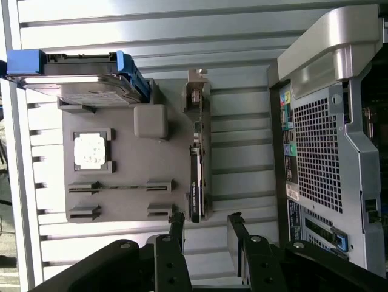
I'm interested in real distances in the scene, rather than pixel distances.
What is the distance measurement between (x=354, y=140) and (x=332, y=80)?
0.189ft

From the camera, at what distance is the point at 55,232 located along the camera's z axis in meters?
0.36

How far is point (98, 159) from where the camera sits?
0.34 m

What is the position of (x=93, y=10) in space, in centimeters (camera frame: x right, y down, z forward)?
(-15.0, -20.7, 35.5)

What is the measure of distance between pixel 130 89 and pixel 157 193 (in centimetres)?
16.7

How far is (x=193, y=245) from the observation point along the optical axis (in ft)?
1.19

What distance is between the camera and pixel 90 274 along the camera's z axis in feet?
0.27

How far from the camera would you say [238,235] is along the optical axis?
11.9 cm

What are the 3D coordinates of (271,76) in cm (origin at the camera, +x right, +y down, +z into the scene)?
(10.8, -10.0, 33.0)

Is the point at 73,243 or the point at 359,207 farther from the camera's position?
the point at 73,243

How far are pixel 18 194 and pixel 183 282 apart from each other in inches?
15.17

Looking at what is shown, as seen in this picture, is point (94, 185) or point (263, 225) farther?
point (263, 225)

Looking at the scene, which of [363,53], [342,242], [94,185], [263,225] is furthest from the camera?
[263,225]

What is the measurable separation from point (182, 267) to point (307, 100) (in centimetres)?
24.7

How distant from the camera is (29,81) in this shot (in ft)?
0.68

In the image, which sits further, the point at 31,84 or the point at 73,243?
the point at 73,243

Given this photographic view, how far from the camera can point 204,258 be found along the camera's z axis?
0.36m

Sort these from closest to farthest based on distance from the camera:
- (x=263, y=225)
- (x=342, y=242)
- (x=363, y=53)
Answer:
(x=363, y=53), (x=342, y=242), (x=263, y=225)

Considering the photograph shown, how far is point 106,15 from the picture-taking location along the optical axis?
0.35 meters

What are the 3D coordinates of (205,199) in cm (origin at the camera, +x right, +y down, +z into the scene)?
(1.6, 6.3, 29.9)

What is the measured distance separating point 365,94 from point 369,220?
224 mm

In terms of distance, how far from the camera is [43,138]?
35.7 cm

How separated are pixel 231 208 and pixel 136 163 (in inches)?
6.23
